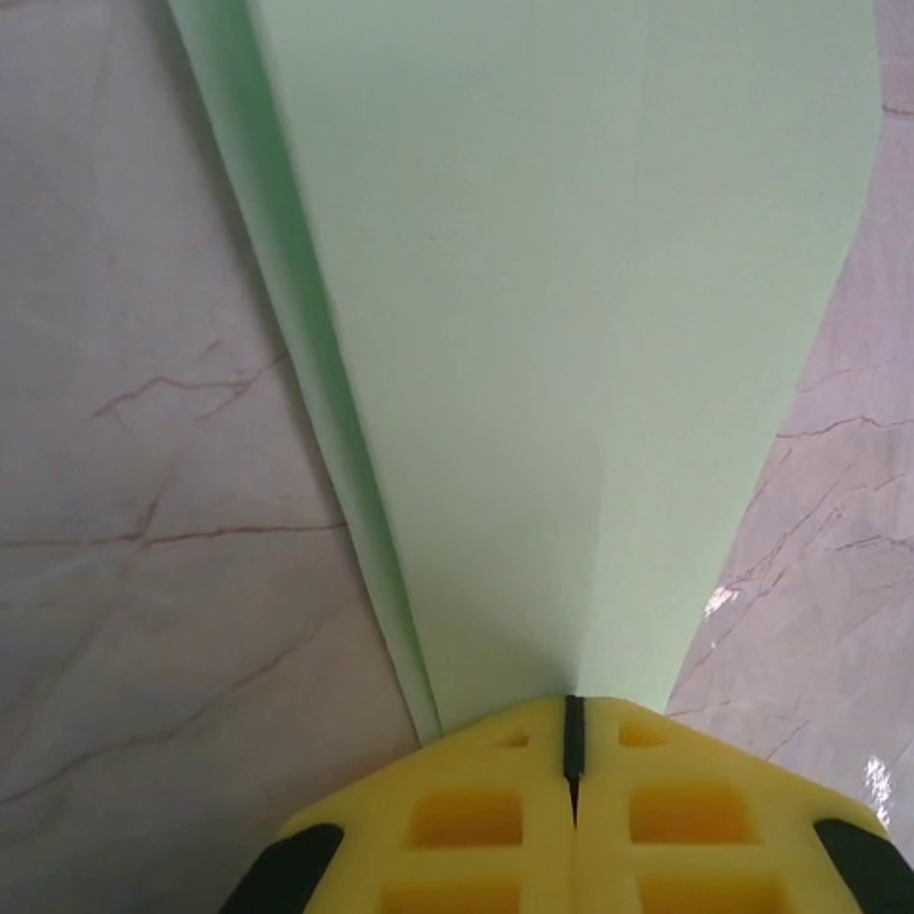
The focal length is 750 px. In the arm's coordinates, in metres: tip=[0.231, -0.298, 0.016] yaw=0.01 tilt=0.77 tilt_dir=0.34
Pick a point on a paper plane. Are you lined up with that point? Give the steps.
Paper plane: pixel (579, 343)
Going straight down, the gripper lands at: (556, 731)
Error right in the image: about 0.003 m
Error up in the image: about 0.049 m
Image right, in the arm's axes = (cos(yaw), sin(yaw)) = (cos(0.01), sin(0.01)) = (1.000, 0.010)
Image up, in the arm's axes = (-sin(yaw), cos(yaw)) = (-0.010, 1.000)
Move = error right * image right + error up * image up = 0.003 * (1.000, 0.010) + 0.049 * (-0.010, 1.000) = (0.003, 0.049) m
Target = tip + move = (0.231, -0.298) + (0.003, 0.049) = (0.234, -0.249) m
Length of the move = sqrt(0.003^2 + 0.049^2) = 0.049 m
Lined up (within 0.02 m)? 0.049 >= 0.02, so no
